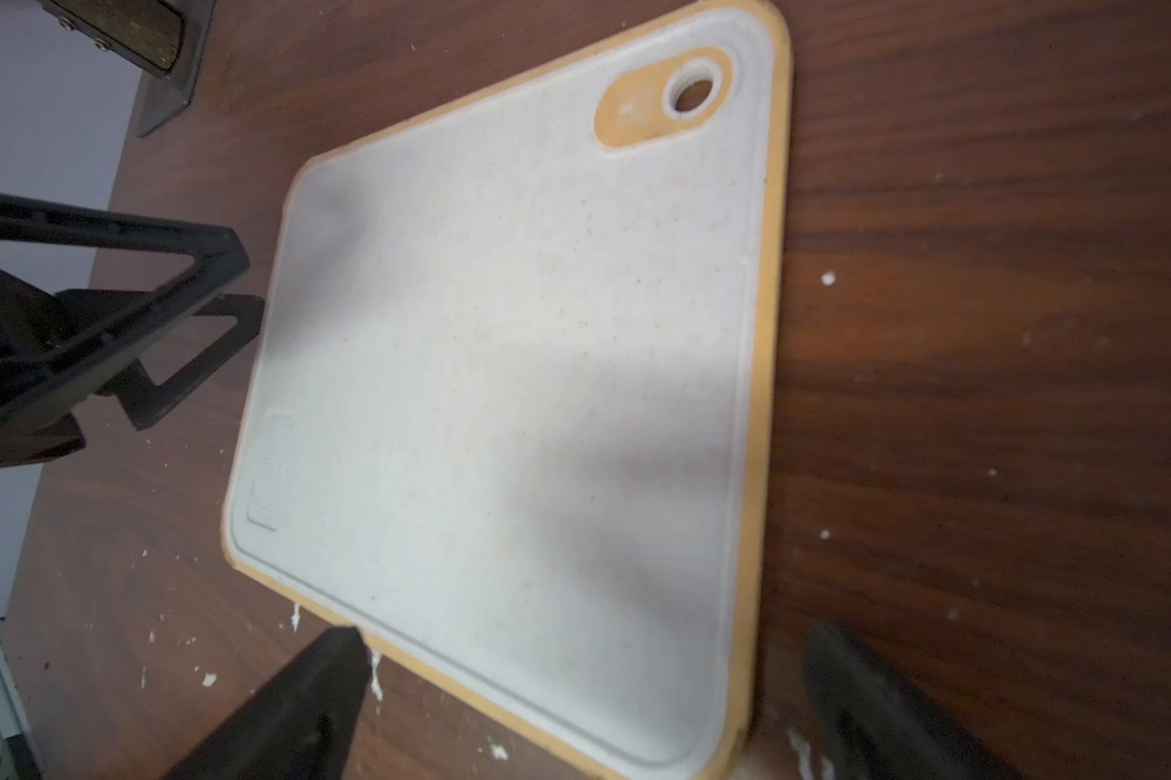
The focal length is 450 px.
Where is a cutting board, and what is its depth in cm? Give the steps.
Location: (499, 481)
Edge pixels: (485, 712), (518, 76)
Apparent span = sqrt((518 - 485)^2 + (712 - 76)^2) = 637 px
Actual span: about 20.3 cm
Depth = focal length * actual span / apparent span = 450 * 20.3 / 637 = 14.3 cm
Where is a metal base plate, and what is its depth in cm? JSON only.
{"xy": [171, 100], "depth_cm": 42.5}
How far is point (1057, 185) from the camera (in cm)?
8.9
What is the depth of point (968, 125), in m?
0.10
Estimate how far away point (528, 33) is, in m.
0.18
